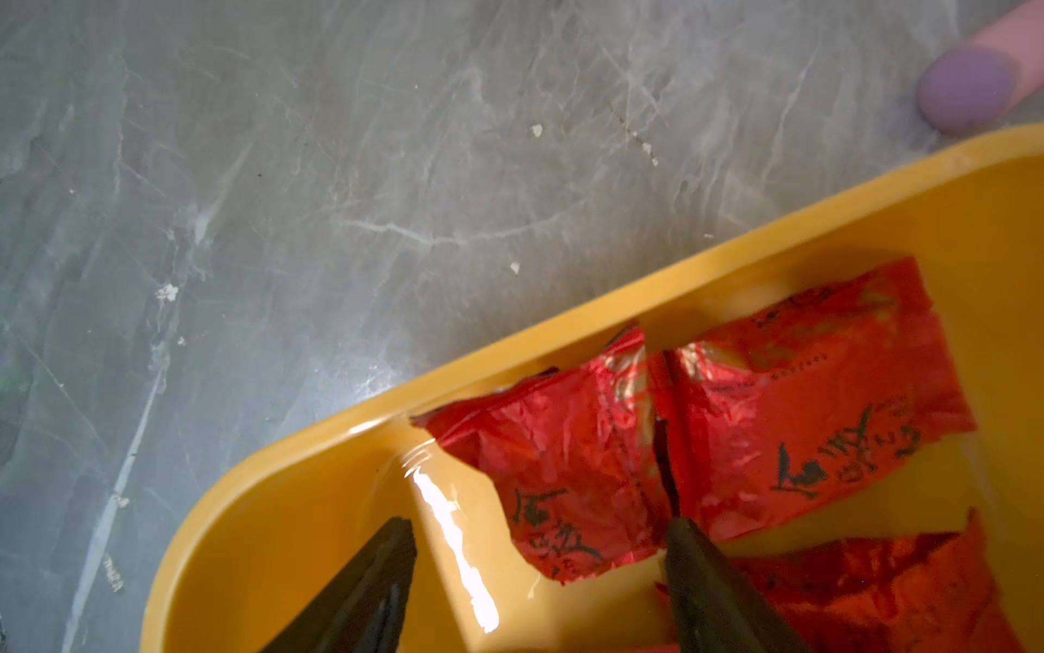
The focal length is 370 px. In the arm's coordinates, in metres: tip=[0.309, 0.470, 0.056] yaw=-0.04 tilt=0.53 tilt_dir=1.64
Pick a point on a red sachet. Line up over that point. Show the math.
Red sachet: at (556, 436)
Spot straight below the gripper: (532, 537)
Gap right in the picture ~ 0.006 m
Gap up in the picture ~ 0.026 m
Picture right, in the arm's axes = (cos(yaw), sin(yaw)) = (cos(-0.04), sin(-0.04)) = (0.999, -0.040)
Picture up, in the arm's axes = (-sin(yaw), cos(yaw)) = (0.040, 0.999)
Move = gap right * picture right + gap up * picture up = 0.006 * (0.999, -0.040) + 0.026 * (0.040, 0.999) = (0.007, 0.026) m
Goal = tip + move = (0.309, 0.470) + (0.007, 0.026) = (0.316, 0.496) m
Length of the move = sqrt(0.007**2 + 0.026**2) = 0.027 m
Lined up to begin with (within 0.02 m)? 0.027 >= 0.02, so no
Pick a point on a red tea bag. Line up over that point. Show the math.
Red tea bag: at (868, 595)
Spot straight below the gripper: (532, 537)
Gap right in the picture ~ 0.093 m
Gap up in the picture ~ -0.017 m
Picture right, in the arm's axes = (cos(yaw), sin(yaw)) = (cos(-0.04), sin(-0.04)) = (0.999, -0.040)
Picture up, in the arm's axes = (-sin(yaw), cos(yaw)) = (0.040, 0.999)
Move = gap right * picture right + gap up * picture up = 0.093 * (0.999, -0.040) + (-0.017) * (0.040, 0.999) = (0.092, -0.021) m
Goal = tip + move = (0.309, 0.470) + (0.092, -0.021) = (0.401, 0.449) m
Length of the move = sqrt(0.092**2 + (-0.021)**2) = 0.094 m
Lined up to begin with (within 0.02 m)? 0.094 >= 0.02, so no
